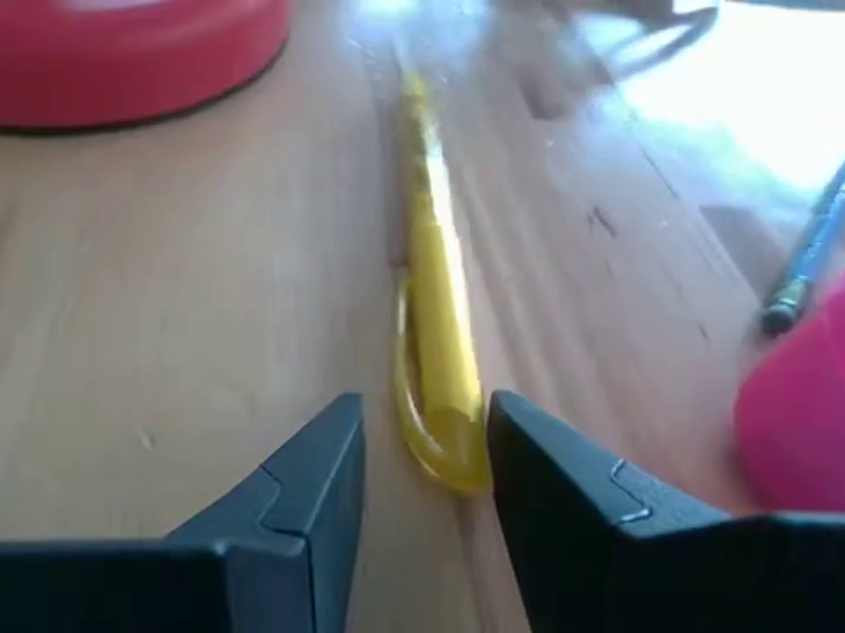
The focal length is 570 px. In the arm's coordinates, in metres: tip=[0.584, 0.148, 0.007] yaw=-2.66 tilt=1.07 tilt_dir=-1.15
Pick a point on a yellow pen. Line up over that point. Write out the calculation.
Yellow pen: pixel (440, 415)
Spot straight below the gripper: (421, 415)
Gap right in the image ~ 0.002 m
Gap up in the image ~ -0.003 m
Image right, in the arm's axes = (cos(yaw), sin(yaw)) = (cos(-2.66), sin(-2.66)) = (-0.886, -0.463)
Image up, in the arm's axes = (-sin(yaw), cos(yaw)) = (0.463, -0.886)
Move = gap right * image right + gap up * image up = 0.002 * (-0.886, -0.463) + (-0.003) * (0.463, -0.886) = (-0.003, 0.002) m
Goal = tip + move = (0.584, 0.148) + (-0.003, 0.002) = (0.581, 0.150) m
Length of the move = sqrt((-0.003)**2 + 0.002**2) = 0.004 m
Lined up already (within 0.02 m)? 0.004 < 0.02, so yes
